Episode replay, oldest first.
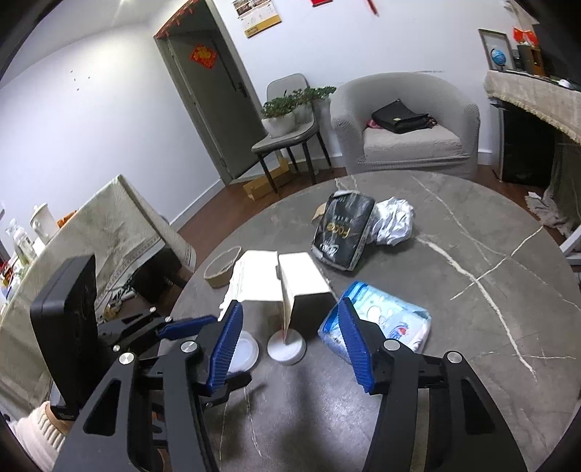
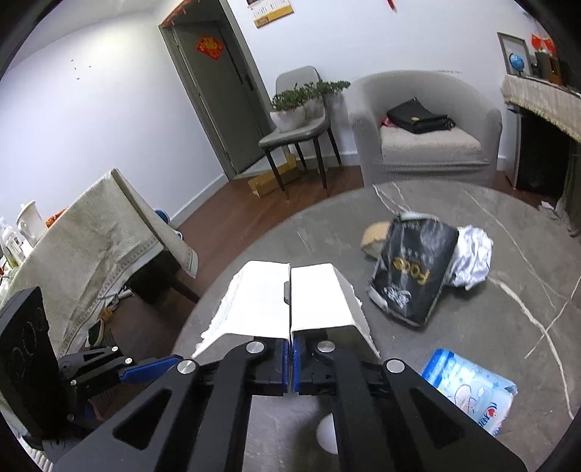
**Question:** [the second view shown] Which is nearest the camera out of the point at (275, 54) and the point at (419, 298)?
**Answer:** the point at (419, 298)

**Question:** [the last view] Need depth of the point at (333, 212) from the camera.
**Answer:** 28.0 centimetres

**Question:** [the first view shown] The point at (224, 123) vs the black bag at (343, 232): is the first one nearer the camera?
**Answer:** no

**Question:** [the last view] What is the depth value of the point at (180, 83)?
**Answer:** 158.2 centimetres

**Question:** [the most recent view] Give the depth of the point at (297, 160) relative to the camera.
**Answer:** 169.8 centimetres

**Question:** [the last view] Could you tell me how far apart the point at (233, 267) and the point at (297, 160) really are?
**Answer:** 159.9 centimetres

